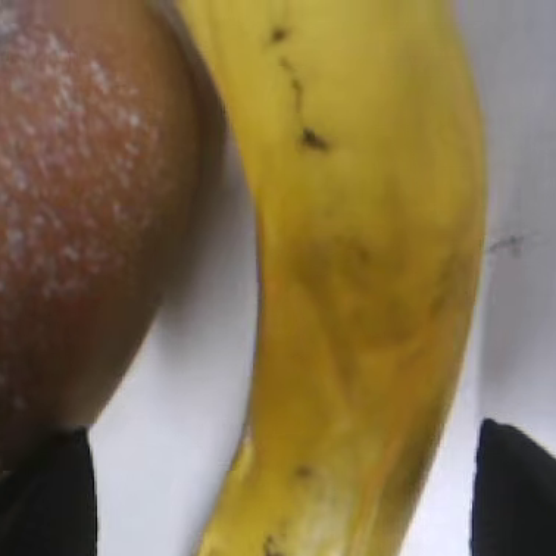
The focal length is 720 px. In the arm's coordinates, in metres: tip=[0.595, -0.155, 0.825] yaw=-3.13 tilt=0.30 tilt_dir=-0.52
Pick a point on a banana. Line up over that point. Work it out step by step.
Banana: pixel (330, 339)
Going straight down, the gripper lands at: (282, 477)
Offset right in the image ≈ 0.008 m
Offset up in the image ≈ 0.026 m
Image right, in the arm's axes = (cos(yaw), sin(yaw)) = (cos(-3.13), sin(-3.13)) = (-1.000, -0.012)
Image up, in the arm's axes = (-sin(yaw), cos(yaw)) = (0.012, -1.000)
Move = offset right · image right + offset up · image up = 0.008 · (-1.000, -0.012) + 0.026 · (0.012, -1.000) = (-0.008, -0.026) m
Goal = tip + move = (0.595, -0.155) + (-0.008, -0.026) = (0.587, -0.181) m
Length of the move = √((-0.008)² + (-0.026)²) = 0.027 m
Lined up before moving (within 0.02 m)? 0.027 ≥ 0.02, so no
